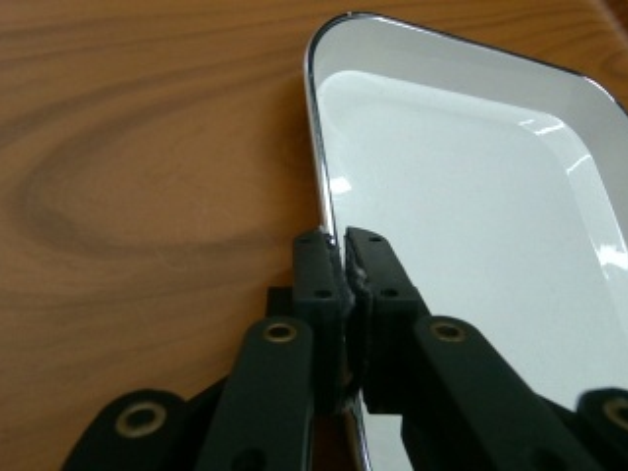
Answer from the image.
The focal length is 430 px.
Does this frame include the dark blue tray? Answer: no
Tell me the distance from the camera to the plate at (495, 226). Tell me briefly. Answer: About 5.8 in from the camera.
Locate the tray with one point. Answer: (471, 209)
